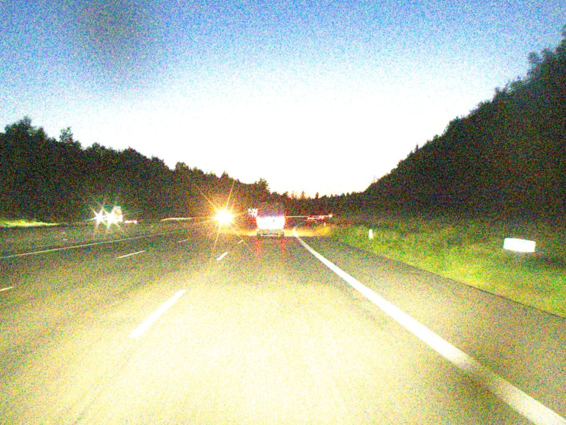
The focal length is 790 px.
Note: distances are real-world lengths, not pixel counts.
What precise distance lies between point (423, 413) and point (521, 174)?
33.3 metres

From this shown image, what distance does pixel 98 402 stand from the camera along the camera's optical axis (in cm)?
656

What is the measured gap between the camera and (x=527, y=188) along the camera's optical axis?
35.9 m

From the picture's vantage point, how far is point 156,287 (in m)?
17.3

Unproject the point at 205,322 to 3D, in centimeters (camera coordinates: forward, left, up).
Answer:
(1168, 115, -156)

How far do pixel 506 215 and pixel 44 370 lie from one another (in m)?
28.4

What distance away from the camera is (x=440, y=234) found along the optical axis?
118 ft

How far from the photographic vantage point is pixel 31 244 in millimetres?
33969

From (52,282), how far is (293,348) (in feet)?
34.0

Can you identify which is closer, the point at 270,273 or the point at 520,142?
the point at 270,273

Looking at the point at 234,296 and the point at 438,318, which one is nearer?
the point at 438,318

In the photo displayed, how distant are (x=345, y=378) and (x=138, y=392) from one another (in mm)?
2058

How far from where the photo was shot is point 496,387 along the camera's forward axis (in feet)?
24.2

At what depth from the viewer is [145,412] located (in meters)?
6.24

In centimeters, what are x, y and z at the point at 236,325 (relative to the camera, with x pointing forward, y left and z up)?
(1140, 68, -156)

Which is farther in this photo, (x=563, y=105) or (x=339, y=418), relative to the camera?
(x=563, y=105)

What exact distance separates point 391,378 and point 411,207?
57934 millimetres

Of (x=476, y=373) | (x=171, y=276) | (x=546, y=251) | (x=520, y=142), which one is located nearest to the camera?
(x=476, y=373)

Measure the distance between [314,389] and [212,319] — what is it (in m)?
5.06

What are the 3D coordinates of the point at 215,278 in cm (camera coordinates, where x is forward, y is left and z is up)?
(1993, 171, -161)

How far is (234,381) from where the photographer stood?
24.5ft

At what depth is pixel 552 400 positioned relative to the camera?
6.85 m

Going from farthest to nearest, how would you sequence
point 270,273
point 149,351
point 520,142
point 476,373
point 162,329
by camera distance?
point 520,142 → point 270,273 → point 162,329 → point 149,351 → point 476,373
